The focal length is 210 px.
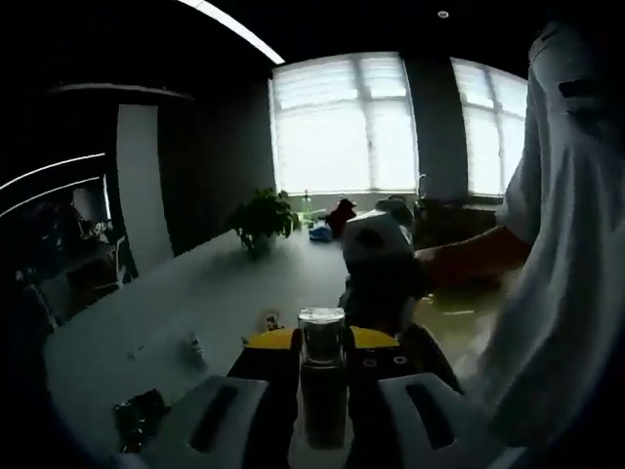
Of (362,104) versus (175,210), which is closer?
(362,104)

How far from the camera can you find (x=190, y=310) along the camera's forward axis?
1.954 ft

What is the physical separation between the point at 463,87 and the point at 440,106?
0.557 meters

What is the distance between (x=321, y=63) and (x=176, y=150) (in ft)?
8.488

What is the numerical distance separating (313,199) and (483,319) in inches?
92.36

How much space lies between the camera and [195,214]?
3.034 m

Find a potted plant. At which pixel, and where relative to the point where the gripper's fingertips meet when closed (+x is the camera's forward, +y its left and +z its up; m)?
[262,220], offset (0.913, 0.277, 0.123)

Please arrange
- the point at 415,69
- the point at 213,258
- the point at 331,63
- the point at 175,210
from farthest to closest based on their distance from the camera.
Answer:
the point at 175,210 > the point at 331,63 > the point at 415,69 > the point at 213,258

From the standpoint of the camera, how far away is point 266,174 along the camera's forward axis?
2.601 metres

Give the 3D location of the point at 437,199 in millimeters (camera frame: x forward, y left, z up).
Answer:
(2144, -1434, 412)

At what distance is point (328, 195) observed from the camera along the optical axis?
2535 millimetres

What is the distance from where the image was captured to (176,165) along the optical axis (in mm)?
2684

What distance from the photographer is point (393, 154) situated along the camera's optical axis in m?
2.217

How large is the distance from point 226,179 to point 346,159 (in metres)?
1.722

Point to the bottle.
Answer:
[322, 391]

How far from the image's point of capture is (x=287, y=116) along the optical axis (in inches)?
93.77

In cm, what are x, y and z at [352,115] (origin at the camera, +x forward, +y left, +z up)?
(218.9, -42.9, 143.6)

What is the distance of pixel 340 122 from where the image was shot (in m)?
2.253

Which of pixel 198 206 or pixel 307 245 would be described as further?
pixel 198 206

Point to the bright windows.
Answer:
(342, 122)
